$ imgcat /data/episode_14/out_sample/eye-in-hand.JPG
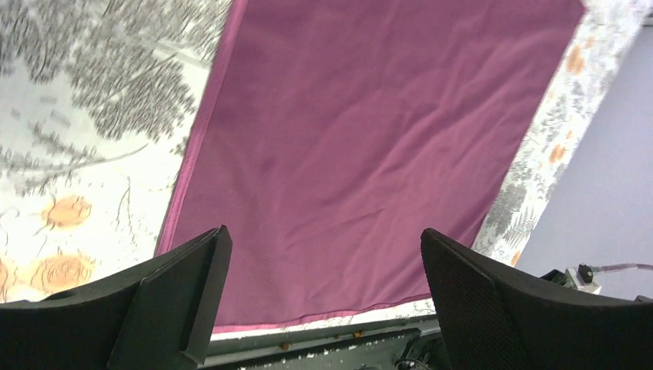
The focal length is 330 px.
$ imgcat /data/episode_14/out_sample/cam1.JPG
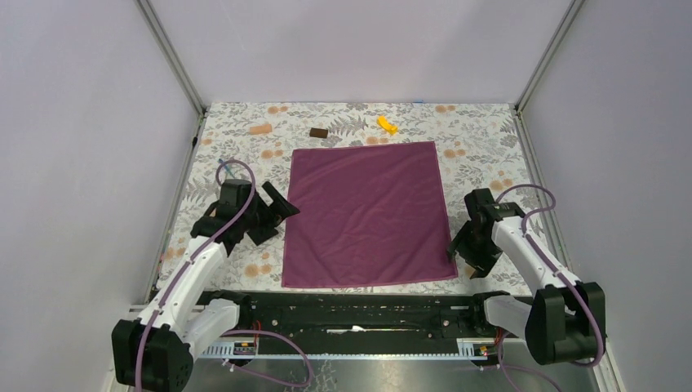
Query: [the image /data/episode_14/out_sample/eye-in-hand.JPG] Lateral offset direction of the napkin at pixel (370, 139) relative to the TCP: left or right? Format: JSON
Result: {"estimate": "right"}
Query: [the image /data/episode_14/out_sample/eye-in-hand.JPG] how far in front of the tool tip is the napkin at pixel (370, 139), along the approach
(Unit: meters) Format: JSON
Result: {"estimate_m": 0.151}
